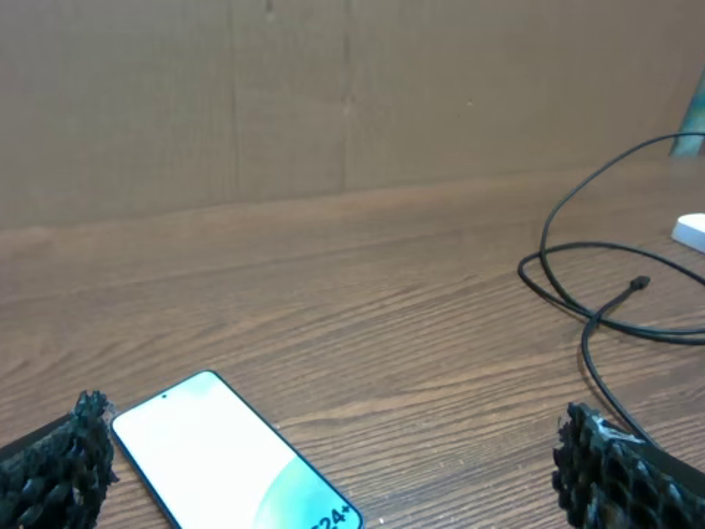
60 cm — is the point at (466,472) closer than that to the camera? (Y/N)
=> Y
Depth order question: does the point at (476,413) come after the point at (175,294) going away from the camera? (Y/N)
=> N
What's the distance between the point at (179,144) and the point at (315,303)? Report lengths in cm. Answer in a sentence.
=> The estimated distance from the point at (315,303) to the point at (179,144) is 28.2 cm.
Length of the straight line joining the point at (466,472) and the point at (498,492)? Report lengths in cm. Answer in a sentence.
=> The straight-line distance between the point at (466,472) and the point at (498,492) is 2.1 cm.
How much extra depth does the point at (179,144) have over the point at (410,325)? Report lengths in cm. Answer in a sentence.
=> Compared with the point at (410,325), the point at (179,144) is farther from the lens by 15.5 cm.
